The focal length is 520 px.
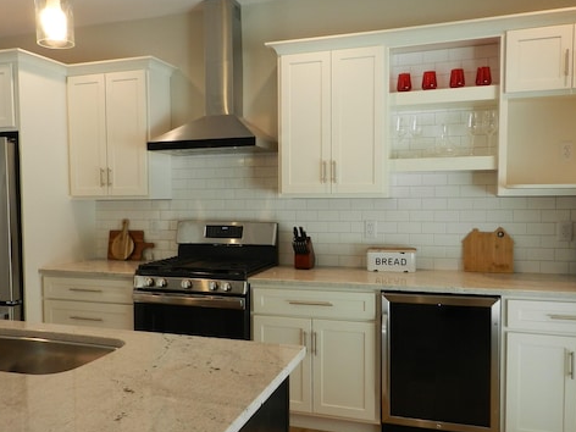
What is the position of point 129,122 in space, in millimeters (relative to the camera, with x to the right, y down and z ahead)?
(-1131, -667, 3706)

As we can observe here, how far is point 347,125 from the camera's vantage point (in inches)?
128

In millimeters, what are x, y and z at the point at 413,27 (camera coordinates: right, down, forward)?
(732, -1107, 3146)

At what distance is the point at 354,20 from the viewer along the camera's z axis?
355 centimetres

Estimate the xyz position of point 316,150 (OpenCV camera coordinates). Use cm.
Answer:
(18, -41, 332)

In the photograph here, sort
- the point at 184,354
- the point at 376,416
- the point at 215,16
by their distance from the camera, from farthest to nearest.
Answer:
the point at 215,16 > the point at 376,416 > the point at 184,354

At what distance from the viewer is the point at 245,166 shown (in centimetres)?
380

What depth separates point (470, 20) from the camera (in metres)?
3.16

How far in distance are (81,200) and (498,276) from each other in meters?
3.05

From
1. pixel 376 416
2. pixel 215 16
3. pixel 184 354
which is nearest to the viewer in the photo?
pixel 184 354

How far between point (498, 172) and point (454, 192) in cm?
39

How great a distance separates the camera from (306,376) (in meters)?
3.11

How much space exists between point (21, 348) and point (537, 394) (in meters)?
2.46

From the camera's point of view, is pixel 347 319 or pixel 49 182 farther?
pixel 49 182

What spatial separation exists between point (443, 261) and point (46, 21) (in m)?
2.67

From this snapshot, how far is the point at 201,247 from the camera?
3.85 meters

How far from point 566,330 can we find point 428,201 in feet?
3.65

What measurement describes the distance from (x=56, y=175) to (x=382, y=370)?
2.63 metres

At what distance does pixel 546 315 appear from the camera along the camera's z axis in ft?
8.95

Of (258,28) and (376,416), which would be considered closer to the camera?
(376,416)

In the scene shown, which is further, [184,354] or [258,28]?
[258,28]

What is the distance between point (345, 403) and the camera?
305 cm

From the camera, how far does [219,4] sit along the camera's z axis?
3584 mm
